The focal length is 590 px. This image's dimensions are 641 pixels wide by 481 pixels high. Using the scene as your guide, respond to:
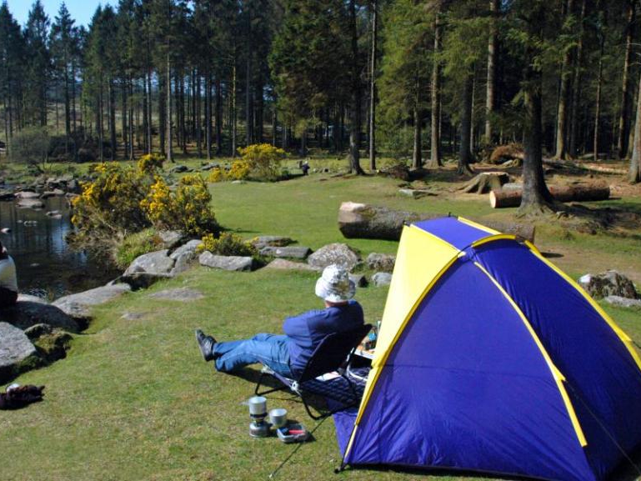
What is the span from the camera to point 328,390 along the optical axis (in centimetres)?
593

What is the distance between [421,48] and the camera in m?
28.7

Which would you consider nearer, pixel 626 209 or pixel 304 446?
pixel 304 446

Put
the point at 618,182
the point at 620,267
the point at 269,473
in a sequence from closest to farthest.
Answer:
the point at 269,473 < the point at 620,267 < the point at 618,182

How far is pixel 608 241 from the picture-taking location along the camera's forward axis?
1471 centimetres

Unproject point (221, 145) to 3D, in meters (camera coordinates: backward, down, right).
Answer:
(-60.50, -9.74, -10.18)

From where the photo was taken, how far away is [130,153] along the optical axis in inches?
2368

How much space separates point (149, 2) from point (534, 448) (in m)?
58.0

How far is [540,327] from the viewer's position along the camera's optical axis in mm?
4968

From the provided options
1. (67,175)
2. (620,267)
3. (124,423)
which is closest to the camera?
(124,423)

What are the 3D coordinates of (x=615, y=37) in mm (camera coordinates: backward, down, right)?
(-35579, -11967, 17416)

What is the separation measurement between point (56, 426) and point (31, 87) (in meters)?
68.5

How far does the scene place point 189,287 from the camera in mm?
11335

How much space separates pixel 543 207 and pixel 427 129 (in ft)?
87.0

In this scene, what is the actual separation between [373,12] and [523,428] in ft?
93.6

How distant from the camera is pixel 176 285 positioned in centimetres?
1178

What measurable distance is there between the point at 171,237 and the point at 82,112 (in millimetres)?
62842

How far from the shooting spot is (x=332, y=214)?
20.7m

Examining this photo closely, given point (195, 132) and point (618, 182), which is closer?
point (618, 182)

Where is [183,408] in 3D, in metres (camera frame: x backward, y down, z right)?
(-5.70, 1.63, -1.32)

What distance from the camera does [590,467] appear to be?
4434 mm

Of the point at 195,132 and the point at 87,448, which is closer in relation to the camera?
the point at 87,448

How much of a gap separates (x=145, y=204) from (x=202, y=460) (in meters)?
13.7
